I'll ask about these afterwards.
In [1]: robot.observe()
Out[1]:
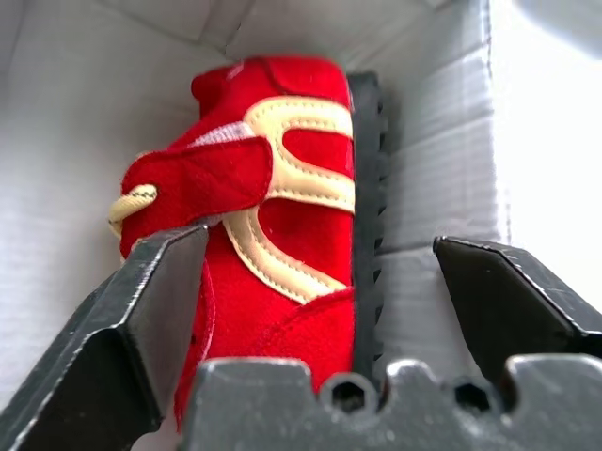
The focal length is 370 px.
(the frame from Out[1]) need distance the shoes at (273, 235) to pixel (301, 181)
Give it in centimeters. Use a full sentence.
In the real scene, the shoes at (273, 235) and pixel (301, 181) are separated by 2.3 cm, point to point.
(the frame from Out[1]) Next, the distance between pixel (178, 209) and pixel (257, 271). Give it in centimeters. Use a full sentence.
The straight-line distance between pixel (178, 209) and pixel (257, 271) is 3.1 cm.
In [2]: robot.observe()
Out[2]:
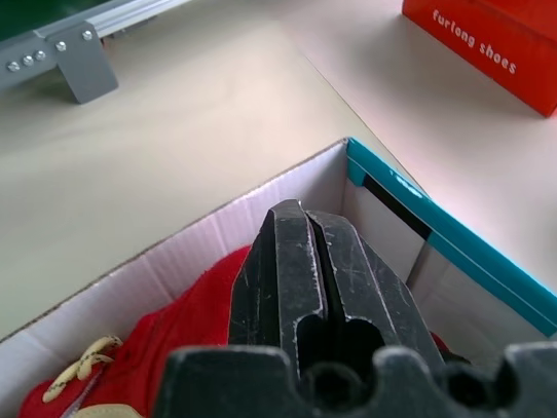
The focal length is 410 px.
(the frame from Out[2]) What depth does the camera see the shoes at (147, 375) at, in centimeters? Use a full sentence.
The shoes at (147, 375) is at a depth of 14.9 cm.
